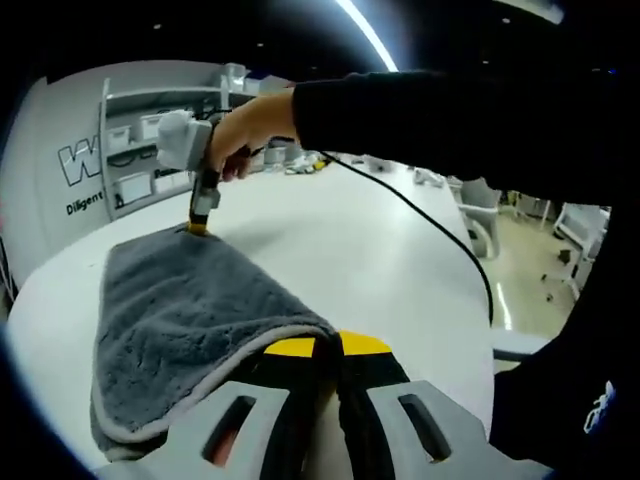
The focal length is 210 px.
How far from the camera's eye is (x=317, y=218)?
0.38m

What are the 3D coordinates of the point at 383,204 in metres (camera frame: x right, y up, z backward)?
(0.131, 0.075, -0.447)

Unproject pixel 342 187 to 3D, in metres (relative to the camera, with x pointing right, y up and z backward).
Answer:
(0.059, 0.157, -0.638)

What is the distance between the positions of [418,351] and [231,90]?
9.688ft

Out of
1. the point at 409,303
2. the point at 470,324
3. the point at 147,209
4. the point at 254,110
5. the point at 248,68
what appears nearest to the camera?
the point at 470,324

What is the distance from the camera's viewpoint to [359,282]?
0.20 metres

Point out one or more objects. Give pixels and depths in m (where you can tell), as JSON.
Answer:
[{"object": "black cable", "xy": [425, 216]}, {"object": "thick grey folded towel", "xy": [190, 310], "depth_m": 0.130}, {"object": "white table", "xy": [330, 240], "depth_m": 0.293}]

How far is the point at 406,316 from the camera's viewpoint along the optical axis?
5.94 inches

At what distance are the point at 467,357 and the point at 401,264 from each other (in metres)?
0.13

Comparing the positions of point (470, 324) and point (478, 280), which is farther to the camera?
point (478, 280)

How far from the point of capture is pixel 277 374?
0.221ft

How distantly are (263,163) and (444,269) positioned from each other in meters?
3.17

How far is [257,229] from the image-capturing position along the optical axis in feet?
1.14

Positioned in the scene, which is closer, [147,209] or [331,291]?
[331,291]

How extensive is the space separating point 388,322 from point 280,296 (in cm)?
8.3

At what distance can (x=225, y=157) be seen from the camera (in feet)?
0.78

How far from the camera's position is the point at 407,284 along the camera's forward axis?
18.8 cm

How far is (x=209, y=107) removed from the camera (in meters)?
2.15
